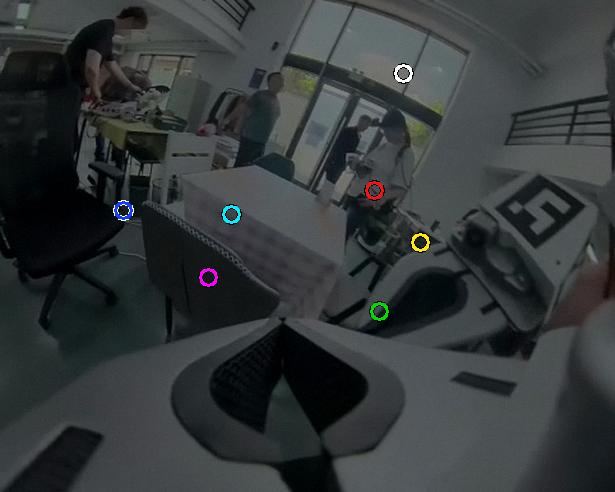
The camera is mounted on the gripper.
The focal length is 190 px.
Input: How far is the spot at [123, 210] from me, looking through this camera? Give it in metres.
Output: Roughly 1.20 meters
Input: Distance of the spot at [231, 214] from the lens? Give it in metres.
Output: Roughly 0.64 meters
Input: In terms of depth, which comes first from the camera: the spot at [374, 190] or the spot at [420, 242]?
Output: The spot at [374, 190]
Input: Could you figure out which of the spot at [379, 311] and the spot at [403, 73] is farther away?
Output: The spot at [403, 73]
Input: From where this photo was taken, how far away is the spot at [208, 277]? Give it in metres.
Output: Roughly 0.38 meters
